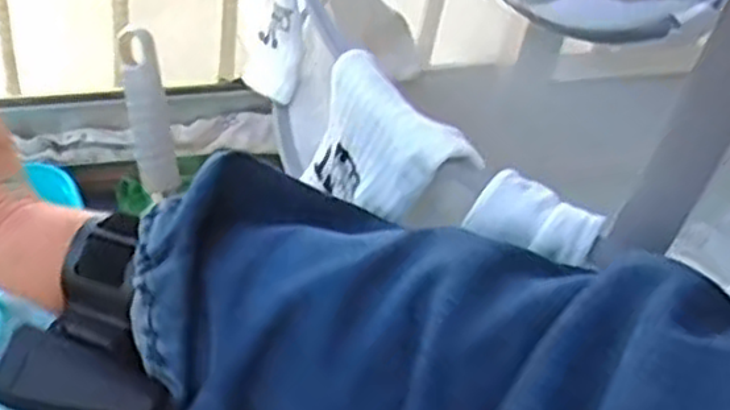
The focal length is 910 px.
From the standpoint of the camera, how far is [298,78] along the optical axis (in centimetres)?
55.3

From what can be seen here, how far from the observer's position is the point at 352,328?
31.8 centimetres

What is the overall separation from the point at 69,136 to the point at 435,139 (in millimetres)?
570

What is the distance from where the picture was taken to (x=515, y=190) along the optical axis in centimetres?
37.2

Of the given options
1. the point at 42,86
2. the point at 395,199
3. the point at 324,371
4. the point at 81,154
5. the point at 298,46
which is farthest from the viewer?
the point at 42,86

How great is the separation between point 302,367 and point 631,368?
11.2 centimetres

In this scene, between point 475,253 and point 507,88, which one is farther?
point 507,88

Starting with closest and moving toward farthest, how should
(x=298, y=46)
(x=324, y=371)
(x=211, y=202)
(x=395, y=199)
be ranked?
(x=324, y=371) → (x=211, y=202) → (x=395, y=199) → (x=298, y=46)

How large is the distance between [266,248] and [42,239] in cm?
10.1

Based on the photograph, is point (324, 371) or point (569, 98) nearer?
point (324, 371)

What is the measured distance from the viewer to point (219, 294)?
1.108 feet

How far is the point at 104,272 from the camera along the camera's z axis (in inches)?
14.29

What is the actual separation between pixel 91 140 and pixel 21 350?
0.55 m

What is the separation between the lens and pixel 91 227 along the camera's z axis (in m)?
0.37

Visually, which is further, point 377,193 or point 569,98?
point 569,98

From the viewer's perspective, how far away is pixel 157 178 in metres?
0.57

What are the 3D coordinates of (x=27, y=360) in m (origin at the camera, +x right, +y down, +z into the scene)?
(-0.136, 0.063, 0.351)

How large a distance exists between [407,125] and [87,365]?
170 mm

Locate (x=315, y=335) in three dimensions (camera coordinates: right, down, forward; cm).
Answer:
(-1.8, 4.6, 31.9)

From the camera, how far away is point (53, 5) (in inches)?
37.07

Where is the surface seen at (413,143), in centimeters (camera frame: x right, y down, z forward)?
(2.0, -2.6, 39.4)

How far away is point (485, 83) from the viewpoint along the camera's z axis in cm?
95.6

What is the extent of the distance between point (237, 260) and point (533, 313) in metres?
0.11
